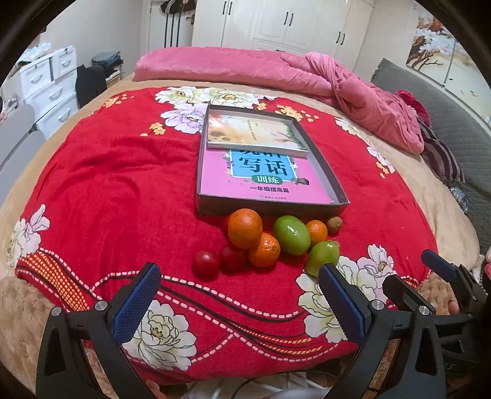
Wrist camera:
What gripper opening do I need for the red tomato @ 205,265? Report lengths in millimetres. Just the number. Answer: 29
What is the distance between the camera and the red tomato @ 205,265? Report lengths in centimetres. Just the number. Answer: 18.7
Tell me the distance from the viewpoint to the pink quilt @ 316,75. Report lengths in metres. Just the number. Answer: 0.686
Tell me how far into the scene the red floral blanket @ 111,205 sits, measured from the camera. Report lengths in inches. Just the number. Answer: 8.5
